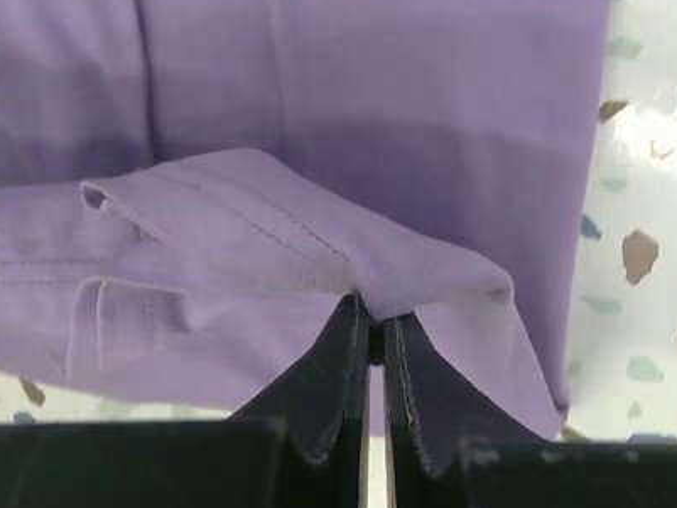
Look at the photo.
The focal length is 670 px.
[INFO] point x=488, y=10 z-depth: 19.2 cm.
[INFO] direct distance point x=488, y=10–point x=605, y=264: 9.6 cm.
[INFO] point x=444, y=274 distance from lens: 14.5 cm.
